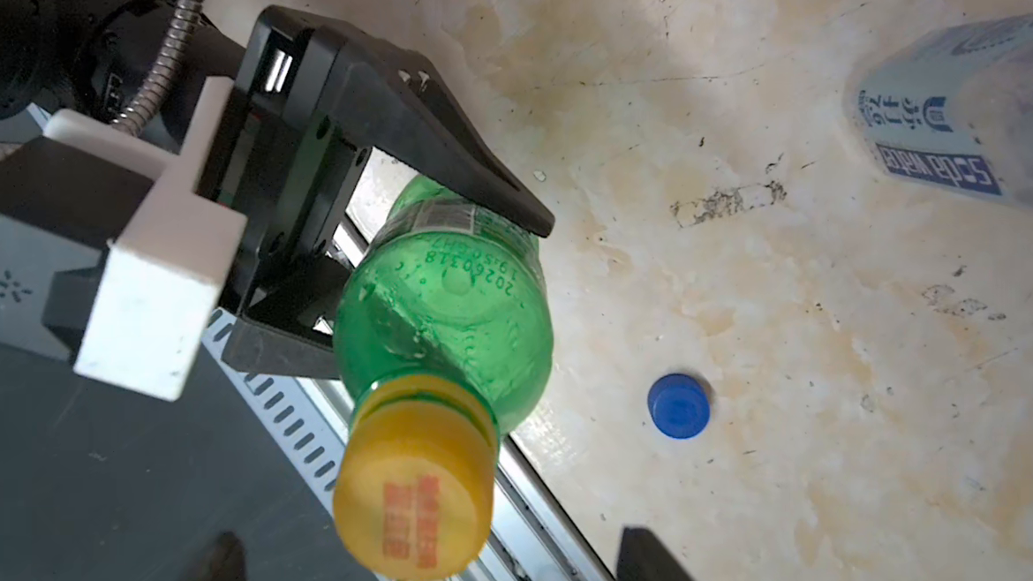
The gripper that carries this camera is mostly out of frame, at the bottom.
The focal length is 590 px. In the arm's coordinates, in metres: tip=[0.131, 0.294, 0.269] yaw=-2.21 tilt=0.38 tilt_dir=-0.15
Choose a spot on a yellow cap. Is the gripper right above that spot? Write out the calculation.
Yellow cap: pixel (414, 494)
Spot straight below the gripper: (446, 540)
Offset right in the image ≈ -0.005 m
Offset up in the image ≈ 0.009 m
Image right, in the arm's axes = (cos(yaw), sin(yaw)) = (cos(-2.21), sin(-2.21)) = (-0.597, -0.803)
Image up, in the arm's axes = (-sin(yaw), cos(yaw)) = (0.803, -0.597)
Move = offset right × image right + offset up × image up = -0.005 × (-0.597, -0.803) + 0.009 × (0.803, -0.597) = (0.010, -0.001) m
Goal = tip + move = (0.131, 0.294) + (0.010, -0.001) = (0.141, 0.293) m
Distance to move = √(0.010² + (-0.001)²) = 0.010 m
Lined up (within 0.02 m)? 0.010 < 0.02, so yes
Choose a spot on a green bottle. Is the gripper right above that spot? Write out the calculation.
Green bottle: pixel (443, 305)
Spot straight below the gripper: (446, 540)
Offset right in the image ≈ -0.009 m
Offset up in the image ≈ 0.028 m
Image right, in the arm's axes = (cos(yaw), sin(yaw)) = (cos(-2.21), sin(-2.21)) = (-0.597, -0.803)
Image up, in the arm's axes = (-sin(yaw), cos(yaw)) = (0.803, -0.597)
Move = offset right × image right + offset up × image up = -0.009 × (-0.597, -0.803) + 0.028 × (0.803, -0.597) = (0.028, -0.009) m
Goal = tip + move = (0.131, 0.294) + (0.028, -0.009) = (0.159, 0.285) m
Distance to move = √(0.028² + (-0.009)²) = 0.029 m
Lined up (within 0.02 m)? 0.029 ≥ 0.02, so no
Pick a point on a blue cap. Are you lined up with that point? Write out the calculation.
Blue cap: pixel (678, 405)
Spot straight below the gripper: (446, 540)
Offset right in the image ≈ 0.091 m
Offset up in the image ≈ -0.067 m (measured parallel to the ground, though from here the point appears above the landing spot)
Image right, in the arm's axes = (cos(yaw), sin(yaw)) = (cos(-2.21), sin(-2.21)) = (-0.597, -0.803)
Image up, in the arm's axes = (-sin(yaw), cos(yaw)) = (0.803, -0.597)
Move = offset right × image right + offset up × image up = 0.091 × (-0.597, -0.803) + (-0.067) × (0.803, -0.597) = (-0.108, -0.033) m
Goal = tip + move = (0.131, 0.294) + (-0.108, -0.033) = (0.023, 0.261) m
Distance to move = √((-0.108)² + (-0.033)²) = 0.113 m
Lined up (within 0.02 m)? 0.113 ≥ 0.02, so no
